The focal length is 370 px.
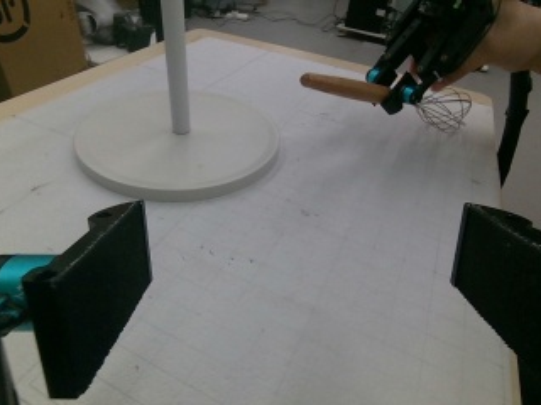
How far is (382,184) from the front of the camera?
0.376 metres

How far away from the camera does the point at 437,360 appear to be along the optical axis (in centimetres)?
22.5

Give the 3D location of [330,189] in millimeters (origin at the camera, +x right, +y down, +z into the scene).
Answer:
(58, -12, 358)

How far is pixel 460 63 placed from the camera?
13.64 inches

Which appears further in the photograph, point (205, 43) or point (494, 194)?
point (205, 43)

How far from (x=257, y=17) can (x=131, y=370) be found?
3586 millimetres

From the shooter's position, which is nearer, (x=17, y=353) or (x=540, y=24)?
(x=17, y=353)

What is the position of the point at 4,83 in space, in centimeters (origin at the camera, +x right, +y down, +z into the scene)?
(-106.8, -47.8, 144.6)

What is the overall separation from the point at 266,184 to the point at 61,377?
293 mm

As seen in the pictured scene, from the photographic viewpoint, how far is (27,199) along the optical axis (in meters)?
0.297

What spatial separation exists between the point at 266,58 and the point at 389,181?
391 millimetres

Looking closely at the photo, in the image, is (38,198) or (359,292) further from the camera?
(38,198)

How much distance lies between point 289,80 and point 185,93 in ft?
0.881

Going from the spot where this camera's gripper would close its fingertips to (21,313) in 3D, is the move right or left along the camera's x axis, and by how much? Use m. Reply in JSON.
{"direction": "left", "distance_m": 0.056}

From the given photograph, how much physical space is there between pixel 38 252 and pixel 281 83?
426mm

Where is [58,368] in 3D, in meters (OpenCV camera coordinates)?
(-0.038, 0.030, 0.065)

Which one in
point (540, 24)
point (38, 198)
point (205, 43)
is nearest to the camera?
point (38, 198)

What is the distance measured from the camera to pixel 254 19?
10.721 ft

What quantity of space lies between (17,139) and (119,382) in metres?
0.293

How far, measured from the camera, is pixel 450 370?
0.220 meters

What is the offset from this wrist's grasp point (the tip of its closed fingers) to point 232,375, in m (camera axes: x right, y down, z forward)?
(-0.029, 0.089, 0.089)

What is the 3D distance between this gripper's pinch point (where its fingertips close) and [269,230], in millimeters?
189

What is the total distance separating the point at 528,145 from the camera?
1.955m

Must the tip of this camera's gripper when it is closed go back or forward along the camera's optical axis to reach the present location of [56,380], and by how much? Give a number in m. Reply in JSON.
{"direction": "back", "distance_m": 0.048}

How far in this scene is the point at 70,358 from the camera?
65 millimetres

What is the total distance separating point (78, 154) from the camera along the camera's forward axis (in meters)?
0.334

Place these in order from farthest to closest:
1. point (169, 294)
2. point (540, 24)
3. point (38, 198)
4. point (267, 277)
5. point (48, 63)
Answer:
point (48, 63) > point (540, 24) > point (38, 198) > point (267, 277) > point (169, 294)
